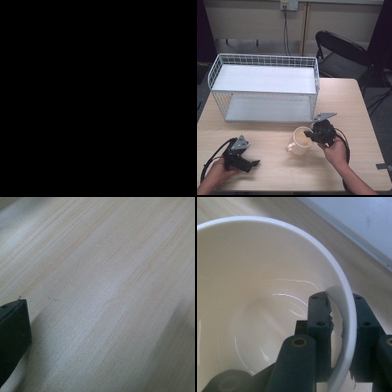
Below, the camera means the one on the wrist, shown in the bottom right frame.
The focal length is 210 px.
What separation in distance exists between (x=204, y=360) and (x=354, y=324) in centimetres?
10.9

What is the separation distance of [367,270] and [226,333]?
0.141 m

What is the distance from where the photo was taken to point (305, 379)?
0.182 ft

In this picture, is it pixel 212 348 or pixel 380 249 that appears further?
pixel 380 249

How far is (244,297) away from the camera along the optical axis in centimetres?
17.5

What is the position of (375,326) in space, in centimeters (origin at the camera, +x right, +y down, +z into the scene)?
(3.1, 1.2, 7.6)

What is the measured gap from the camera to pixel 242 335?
17.5 cm

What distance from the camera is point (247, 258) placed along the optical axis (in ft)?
0.460

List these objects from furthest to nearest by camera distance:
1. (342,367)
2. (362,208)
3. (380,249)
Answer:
(362,208), (380,249), (342,367)

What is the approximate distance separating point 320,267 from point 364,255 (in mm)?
115

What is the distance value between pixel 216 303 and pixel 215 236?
62 millimetres

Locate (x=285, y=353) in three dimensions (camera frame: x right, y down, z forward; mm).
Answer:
(-3, 19, 67)

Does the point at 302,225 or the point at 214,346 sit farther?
the point at 302,225

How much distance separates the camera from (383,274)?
0.195 m

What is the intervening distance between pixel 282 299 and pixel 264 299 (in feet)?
0.048

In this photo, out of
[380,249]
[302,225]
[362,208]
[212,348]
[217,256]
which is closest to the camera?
[217,256]

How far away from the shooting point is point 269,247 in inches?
5.04

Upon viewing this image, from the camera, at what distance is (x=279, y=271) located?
0.158m

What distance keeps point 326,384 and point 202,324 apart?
10.7 centimetres

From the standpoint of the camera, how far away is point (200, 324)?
0.484 feet

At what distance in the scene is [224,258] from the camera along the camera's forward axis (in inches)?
5.19

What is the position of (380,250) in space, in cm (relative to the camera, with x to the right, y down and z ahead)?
(8.2, -4.2, 19.0)
